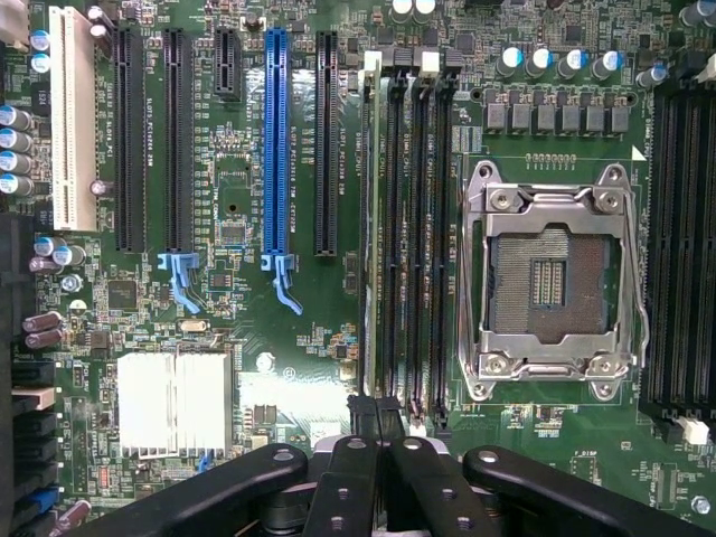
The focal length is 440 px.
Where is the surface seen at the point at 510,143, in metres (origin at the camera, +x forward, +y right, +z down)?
(0.188, 0.066, -0.056)

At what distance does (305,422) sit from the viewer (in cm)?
19.2

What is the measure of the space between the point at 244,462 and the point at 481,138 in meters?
0.155

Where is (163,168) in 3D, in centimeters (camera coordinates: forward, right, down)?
(18.5, -8.1, -4.4)

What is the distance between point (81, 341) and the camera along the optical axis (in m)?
0.188

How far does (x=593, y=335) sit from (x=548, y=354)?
21 millimetres

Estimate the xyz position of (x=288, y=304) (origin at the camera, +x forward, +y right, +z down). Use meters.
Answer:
(0.190, -0.030, 0.013)

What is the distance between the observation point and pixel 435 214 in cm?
18.7

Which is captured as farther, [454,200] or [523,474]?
[454,200]

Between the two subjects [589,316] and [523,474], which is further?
[589,316]

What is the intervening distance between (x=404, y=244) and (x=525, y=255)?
2.03 inches

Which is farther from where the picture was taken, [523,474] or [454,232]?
[454,232]

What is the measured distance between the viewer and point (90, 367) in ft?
0.622

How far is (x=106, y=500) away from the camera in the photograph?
19.3 cm

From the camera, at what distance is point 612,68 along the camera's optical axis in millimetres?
179

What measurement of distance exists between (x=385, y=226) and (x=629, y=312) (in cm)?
11.2

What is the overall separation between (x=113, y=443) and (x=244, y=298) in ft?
0.285

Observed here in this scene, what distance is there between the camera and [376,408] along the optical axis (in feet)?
0.466

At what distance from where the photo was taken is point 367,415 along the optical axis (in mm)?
137

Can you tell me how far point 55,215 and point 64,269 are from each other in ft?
0.086

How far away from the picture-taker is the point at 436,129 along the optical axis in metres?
0.185
